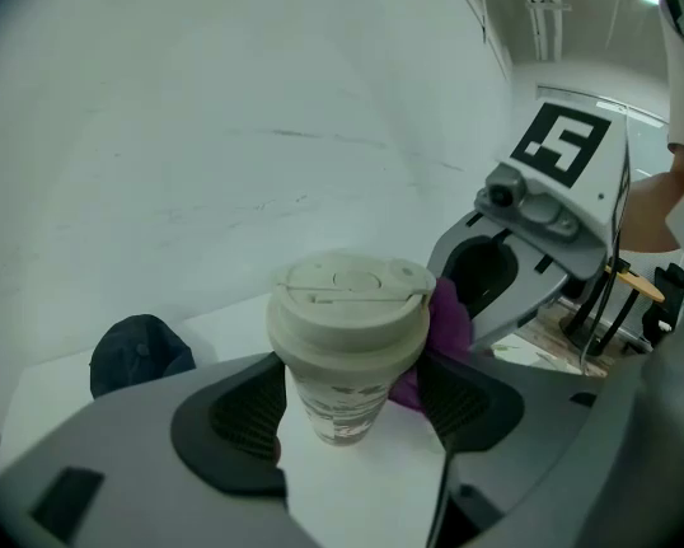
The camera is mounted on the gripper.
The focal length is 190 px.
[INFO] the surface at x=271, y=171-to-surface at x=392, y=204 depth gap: 24.3 centimeters
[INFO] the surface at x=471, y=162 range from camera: 82.8 centimeters
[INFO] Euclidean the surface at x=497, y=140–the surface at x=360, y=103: 155.0 centimeters
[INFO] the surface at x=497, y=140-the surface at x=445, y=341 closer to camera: the surface at x=445, y=341
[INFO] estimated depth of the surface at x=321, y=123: 32.5 centimeters
